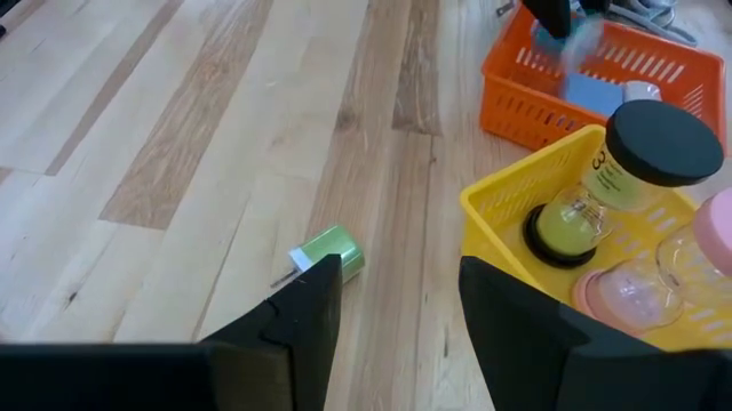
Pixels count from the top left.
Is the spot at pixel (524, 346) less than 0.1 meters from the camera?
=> yes
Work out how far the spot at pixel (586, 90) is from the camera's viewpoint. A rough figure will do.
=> 28 centimeters
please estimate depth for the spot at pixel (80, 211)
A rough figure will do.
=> 24 centimeters
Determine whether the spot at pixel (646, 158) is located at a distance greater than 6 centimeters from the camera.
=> yes
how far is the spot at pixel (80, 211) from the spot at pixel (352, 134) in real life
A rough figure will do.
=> 19 centimeters
